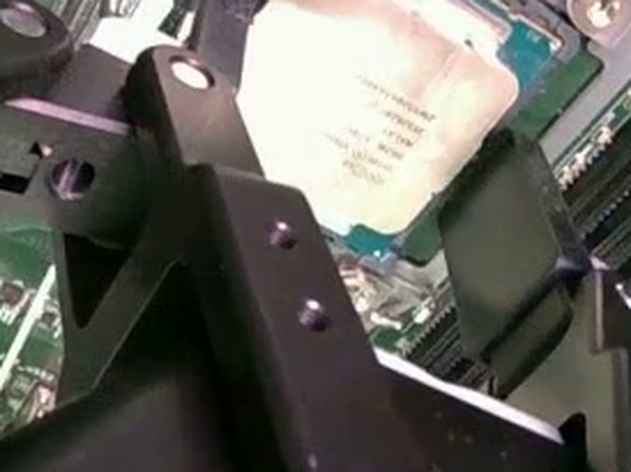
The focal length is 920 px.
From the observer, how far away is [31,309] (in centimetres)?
19.2

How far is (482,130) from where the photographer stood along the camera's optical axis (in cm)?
15.2

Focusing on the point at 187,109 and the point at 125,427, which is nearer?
the point at 125,427

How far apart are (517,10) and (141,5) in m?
0.061

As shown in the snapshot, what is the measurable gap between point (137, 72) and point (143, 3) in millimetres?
39

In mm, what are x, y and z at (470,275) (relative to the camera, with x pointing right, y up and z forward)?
(24, -6, 144)

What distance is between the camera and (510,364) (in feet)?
0.411

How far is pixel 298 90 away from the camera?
5.83 inches

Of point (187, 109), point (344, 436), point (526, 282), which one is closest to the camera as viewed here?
point (344, 436)

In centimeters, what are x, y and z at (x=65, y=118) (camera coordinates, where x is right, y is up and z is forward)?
(-2.9, 1.4, 10.4)

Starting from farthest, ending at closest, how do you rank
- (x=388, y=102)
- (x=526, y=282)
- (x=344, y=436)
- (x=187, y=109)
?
(x=388, y=102), (x=526, y=282), (x=187, y=109), (x=344, y=436)

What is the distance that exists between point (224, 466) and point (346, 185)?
3.61 inches

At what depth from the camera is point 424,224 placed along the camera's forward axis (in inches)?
6.75

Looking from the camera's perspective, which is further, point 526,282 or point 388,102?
point 388,102

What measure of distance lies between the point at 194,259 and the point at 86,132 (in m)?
0.027

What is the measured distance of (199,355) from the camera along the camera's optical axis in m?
0.081

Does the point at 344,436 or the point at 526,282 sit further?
the point at 526,282

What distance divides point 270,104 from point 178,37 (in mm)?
19

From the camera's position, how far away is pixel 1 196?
0.349ft

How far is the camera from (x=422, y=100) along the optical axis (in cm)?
14.9

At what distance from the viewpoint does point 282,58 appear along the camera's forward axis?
0.145 metres

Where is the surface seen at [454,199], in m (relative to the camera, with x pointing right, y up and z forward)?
(0.024, 0.007, 0.160)

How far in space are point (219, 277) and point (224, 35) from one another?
0.056m
